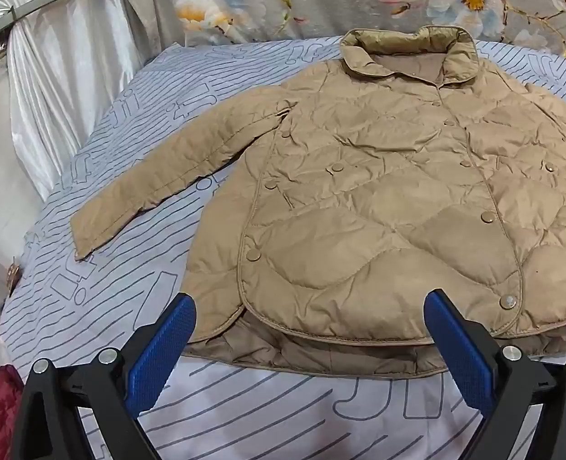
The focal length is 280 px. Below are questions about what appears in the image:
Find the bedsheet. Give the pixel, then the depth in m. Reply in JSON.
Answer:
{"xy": [265, 426], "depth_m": 0.173}

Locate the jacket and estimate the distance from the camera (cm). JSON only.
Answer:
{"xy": [383, 203], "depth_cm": 23.6}

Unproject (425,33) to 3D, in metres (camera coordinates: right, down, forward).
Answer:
(0.263, -0.375, 0.390)

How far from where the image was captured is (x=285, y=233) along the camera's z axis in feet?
0.80

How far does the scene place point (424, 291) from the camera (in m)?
0.17

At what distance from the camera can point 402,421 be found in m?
0.15

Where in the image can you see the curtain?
(51, 62)

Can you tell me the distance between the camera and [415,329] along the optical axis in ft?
0.55

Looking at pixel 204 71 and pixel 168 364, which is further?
pixel 204 71

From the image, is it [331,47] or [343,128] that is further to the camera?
[331,47]

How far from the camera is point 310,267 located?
219mm

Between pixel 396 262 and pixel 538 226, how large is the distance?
5.85 inches

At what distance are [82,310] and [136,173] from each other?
229mm

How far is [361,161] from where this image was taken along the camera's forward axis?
0.30 m

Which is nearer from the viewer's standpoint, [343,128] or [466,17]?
[343,128]

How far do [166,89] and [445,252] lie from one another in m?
0.65

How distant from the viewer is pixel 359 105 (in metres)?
0.39

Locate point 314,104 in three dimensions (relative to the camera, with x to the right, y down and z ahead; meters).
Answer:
(0.044, -0.189, 0.395)

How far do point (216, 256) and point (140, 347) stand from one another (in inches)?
7.25

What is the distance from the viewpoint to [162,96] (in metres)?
0.56
